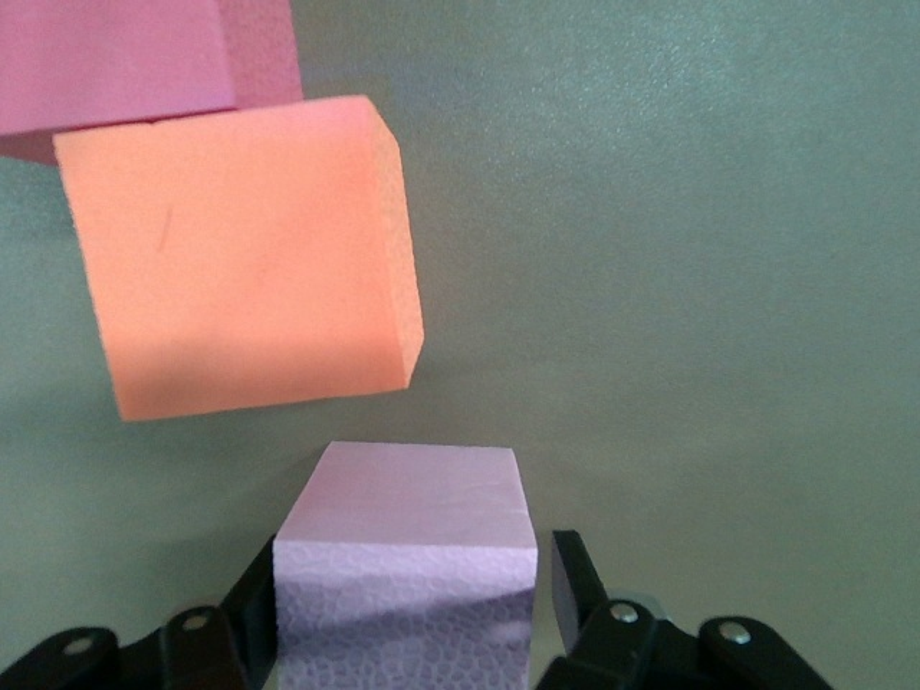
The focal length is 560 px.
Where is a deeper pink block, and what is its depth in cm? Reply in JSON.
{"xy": [130, 59], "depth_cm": 10.4}
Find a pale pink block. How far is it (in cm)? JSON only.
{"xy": [410, 574], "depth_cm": 12.4}
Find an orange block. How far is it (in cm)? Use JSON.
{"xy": [245, 260], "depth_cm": 11.2}
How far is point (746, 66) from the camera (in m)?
0.162
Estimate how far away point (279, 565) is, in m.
0.122
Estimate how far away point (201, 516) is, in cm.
18.6
